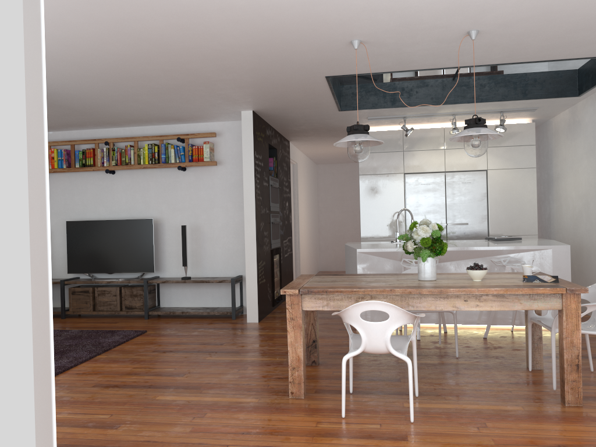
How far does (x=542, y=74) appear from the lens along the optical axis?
5848 mm

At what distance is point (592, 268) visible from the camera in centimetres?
587

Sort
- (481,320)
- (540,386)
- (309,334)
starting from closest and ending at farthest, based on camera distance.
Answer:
1. (540,386)
2. (309,334)
3. (481,320)

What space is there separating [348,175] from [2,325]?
10.7 m

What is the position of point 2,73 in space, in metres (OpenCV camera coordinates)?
(-0.95, -0.49, 1.67)

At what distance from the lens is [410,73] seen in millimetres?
5768

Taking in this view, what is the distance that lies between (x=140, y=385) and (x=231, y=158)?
3.53m

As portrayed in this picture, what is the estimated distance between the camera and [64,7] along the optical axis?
3106mm

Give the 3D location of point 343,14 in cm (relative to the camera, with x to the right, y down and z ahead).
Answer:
(29, -134, 333)

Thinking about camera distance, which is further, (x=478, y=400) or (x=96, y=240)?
(x=96, y=240)

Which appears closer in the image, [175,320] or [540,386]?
[540,386]

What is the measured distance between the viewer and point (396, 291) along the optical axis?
3.30 m

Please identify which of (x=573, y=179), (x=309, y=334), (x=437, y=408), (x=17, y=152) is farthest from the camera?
(x=573, y=179)

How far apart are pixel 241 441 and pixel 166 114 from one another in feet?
14.5

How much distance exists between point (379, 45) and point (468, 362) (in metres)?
2.61

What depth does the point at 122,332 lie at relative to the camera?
563 centimetres

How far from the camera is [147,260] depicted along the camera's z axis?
669 centimetres

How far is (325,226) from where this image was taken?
12.1 metres

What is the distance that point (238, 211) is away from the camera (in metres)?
6.69

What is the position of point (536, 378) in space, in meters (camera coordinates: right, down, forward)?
(1.72, 1.12, 3.73)

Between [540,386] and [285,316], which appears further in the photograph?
[285,316]

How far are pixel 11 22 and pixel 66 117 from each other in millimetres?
4966

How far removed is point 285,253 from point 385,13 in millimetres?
4961
